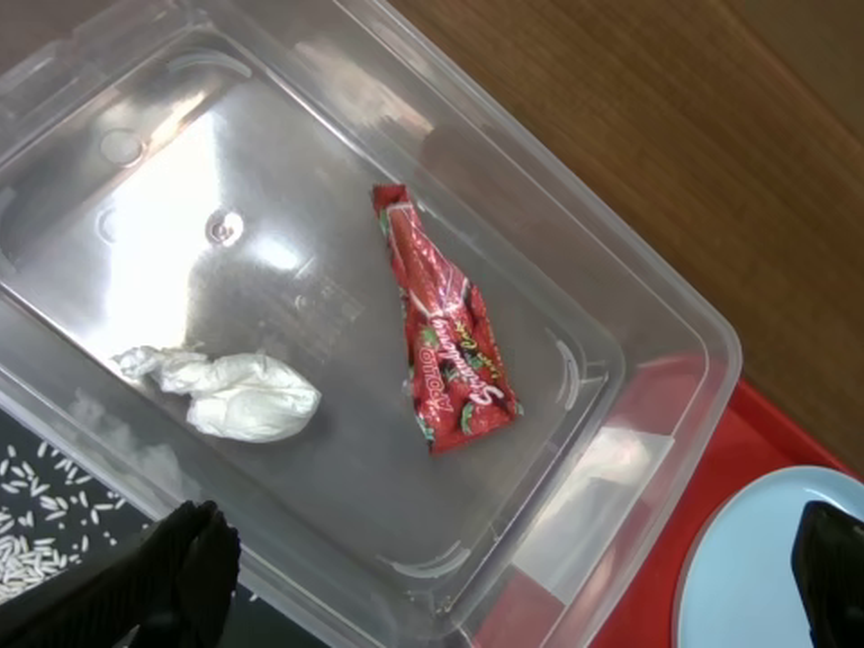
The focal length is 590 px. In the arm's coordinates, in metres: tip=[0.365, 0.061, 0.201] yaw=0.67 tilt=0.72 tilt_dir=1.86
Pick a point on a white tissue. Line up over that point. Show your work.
White tissue: pixel (252, 398)
Where the gripper would land: (381, 474)
Error right in the picture ~ -0.059 m
Error up in the picture ~ 0.034 m
Picture right, in the arm's axes = (cos(yaw), sin(yaw)) = (cos(0.67), sin(0.67)) = (0.784, 0.621)
Picture up, in the arm's axes = (-sin(yaw), cos(yaw)) = (-0.621, 0.784)
Move = error right * picture right + error up * picture up = -0.059 * (0.784, 0.621) + 0.034 * (-0.621, 0.784) = (-0.067, -0.010) m
Goal = tip + move = (0.365, 0.061) + (-0.067, -0.010) = (0.298, 0.051) m
Distance to move = sqrt((-0.067)**2 + (-0.010)**2) = 0.068 m
Lined up before moving (within 0.02 m)? 0.068 >= 0.02, so no
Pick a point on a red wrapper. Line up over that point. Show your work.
Red wrapper: pixel (461, 387)
Where the gripper would land: (381, 474)
Error right in the picture ~ 0.036 m
Error up in the picture ~ 0.044 m
Picture right, in the arm's axes = (cos(yaw), sin(yaw)) = (cos(0.67), sin(0.67)) = (0.784, 0.621)
Picture up, in the arm's axes = (-sin(yaw), cos(yaw)) = (-0.621, 0.784)
Move = error right * picture right + error up * picture up = 0.036 * (0.784, 0.621) + 0.044 * (-0.621, 0.784) = (0.001, 0.057) m
Goal = tip + move = (0.365, 0.061) + (0.001, 0.057) = (0.366, 0.118) m
Distance to move = sqrt(0.001**2 + 0.057**2) = 0.057 m
Lined up before moving (within 0.02 m)? 0.057 >= 0.02, so no
